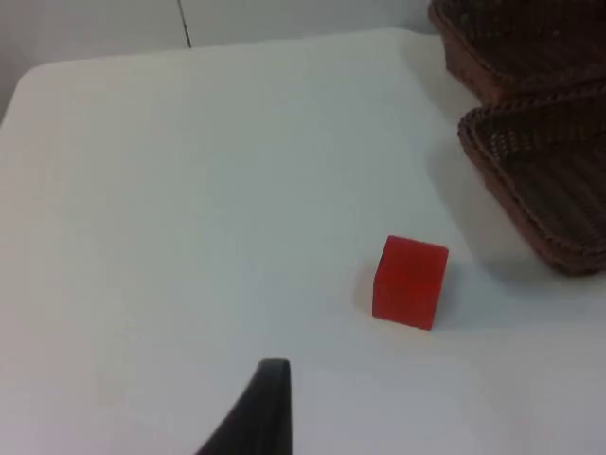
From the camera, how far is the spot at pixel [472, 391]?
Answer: Approx. 429 mm.
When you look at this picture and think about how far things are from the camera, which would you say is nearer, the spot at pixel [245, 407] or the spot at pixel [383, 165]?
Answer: The spot at pixel [245, 407].
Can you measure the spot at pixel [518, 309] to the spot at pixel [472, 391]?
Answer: Approx. 85 mm.
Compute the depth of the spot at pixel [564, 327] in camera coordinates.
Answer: Approx. 459 mm.
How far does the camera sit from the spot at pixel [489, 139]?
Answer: Approx. 547 mm.
